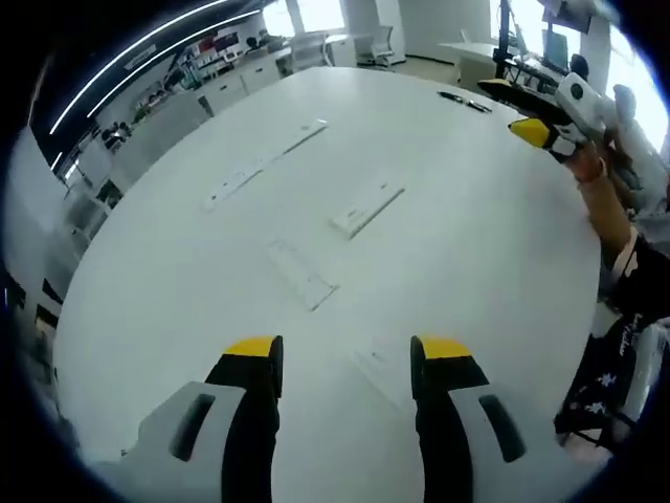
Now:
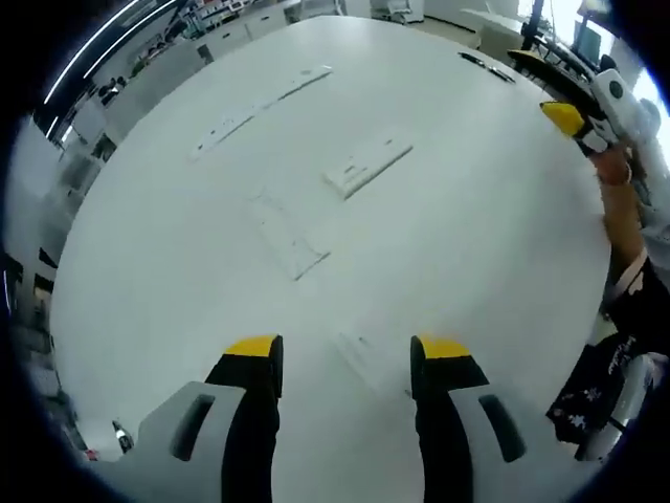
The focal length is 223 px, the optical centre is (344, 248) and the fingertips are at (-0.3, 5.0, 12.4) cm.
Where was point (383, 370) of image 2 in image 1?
[401, 385]
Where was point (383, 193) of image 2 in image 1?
[383, 230]
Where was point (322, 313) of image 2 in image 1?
[338, 336]
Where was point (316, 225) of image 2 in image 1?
[327, 263]
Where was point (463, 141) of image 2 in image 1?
[449, 176]
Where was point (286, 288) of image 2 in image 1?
[303, 317]
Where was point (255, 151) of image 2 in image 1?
[267, 202]
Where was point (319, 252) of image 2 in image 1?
[331, 284]
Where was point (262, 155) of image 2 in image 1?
[273, 206]
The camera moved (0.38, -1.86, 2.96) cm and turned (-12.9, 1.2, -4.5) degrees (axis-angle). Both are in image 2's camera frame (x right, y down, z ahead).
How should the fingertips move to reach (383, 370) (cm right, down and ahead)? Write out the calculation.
Match in image 1: (401, 385)
Lens distortion: too large to triangulate
Estimated depth ≈ 16.2 cm
Right of the camera ≈ 3.2 cm
Down from the camera ≈ 10.0 cm
From the fingertips = (right, down, depth) − fingertips = (3.2, 10.0, 16.2) − (-0.3, 5.0, 12.4) = (3.5, 5.0, 3.8) cm
Is that point where the fingertips would close? no
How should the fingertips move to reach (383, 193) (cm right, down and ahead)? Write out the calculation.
Match in image 1: (383, 230)
Lens distortion: too large to triangulate
Estimated depth ≈ 21.5 cm
Right of the camera ≈ 3.9 cm
Down from the camera ≈ -5.5 cm
From the fingertips = (right, down, depth) − fingertips = (3.9, -5.5, 21.5) − (-0.3, 5.0, 12.4) = (4.2, -10.5, 9.1) cm
Is that point where the fingertips would close? no
